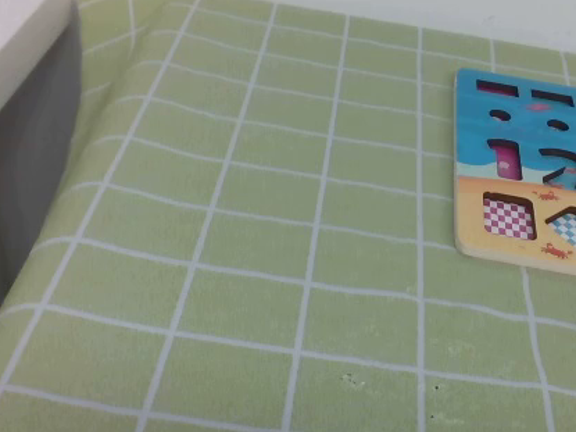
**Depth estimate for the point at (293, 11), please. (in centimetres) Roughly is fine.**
Approx. 57 cm.

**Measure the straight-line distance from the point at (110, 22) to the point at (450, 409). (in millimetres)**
Approx. 391 mm.

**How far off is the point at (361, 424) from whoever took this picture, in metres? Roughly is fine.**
Approx. 0.29 m.

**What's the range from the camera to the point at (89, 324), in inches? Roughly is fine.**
Approx. 13 in.

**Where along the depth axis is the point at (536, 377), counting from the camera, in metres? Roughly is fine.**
Approx. 0.32 m.

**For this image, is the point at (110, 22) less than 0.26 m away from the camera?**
No.

